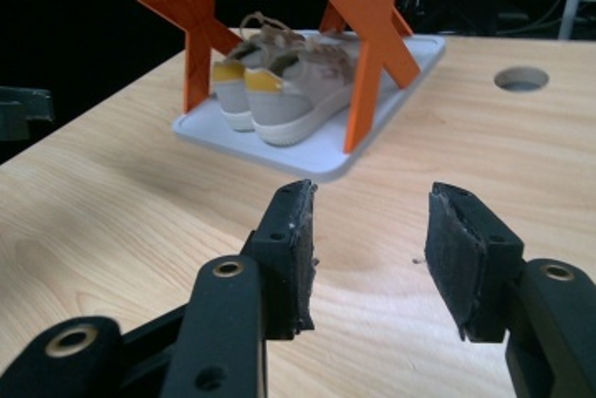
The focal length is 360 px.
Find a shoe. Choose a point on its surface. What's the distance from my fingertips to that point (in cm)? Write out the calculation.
Where the fingertips would meet: at (370, 219), depth ≈ 11.2 cm
Shoe: at (300, 88), depth ≈ 31.4 cm
Forward = object depth - fingertip depth = 31.4 - 11.2 = 20.2 cm
Right of the fingertips ≈ -4.5 cm
Down from the fingertips ≈ -10.2 cm
Total distance = sqrt(forward^2 + right^2 + down^2) = sqrt(20.2^2 + (-4.5)^2 + (-10.2)^2) = 23.1 cm
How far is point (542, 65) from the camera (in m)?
0.364
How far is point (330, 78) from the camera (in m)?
0.335
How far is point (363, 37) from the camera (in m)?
0.279
